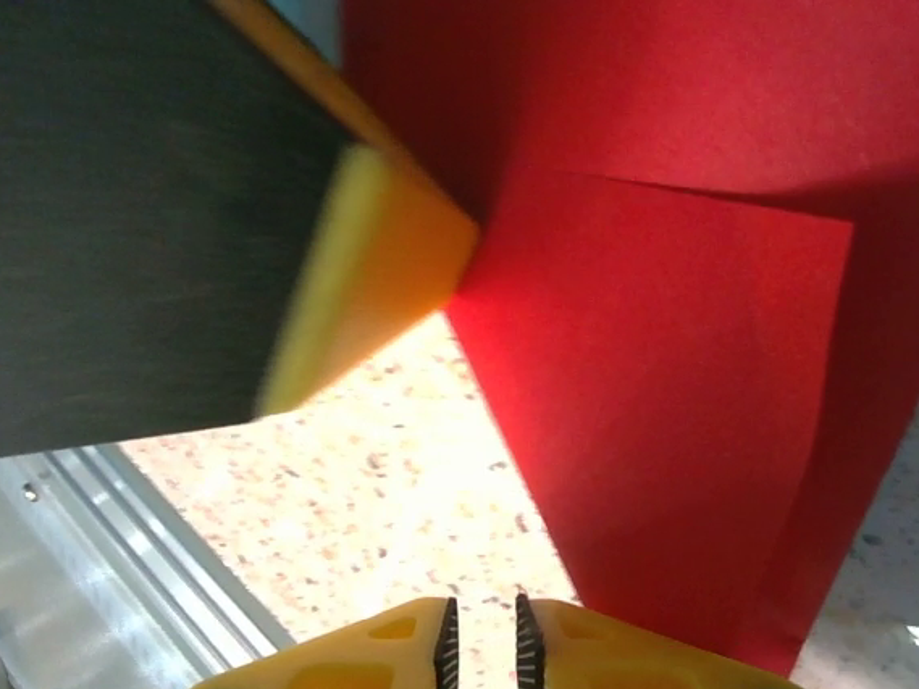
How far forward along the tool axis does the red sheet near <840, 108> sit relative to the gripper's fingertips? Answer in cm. 0.5 cm
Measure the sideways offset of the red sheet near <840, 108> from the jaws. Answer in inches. Right 1.5 in
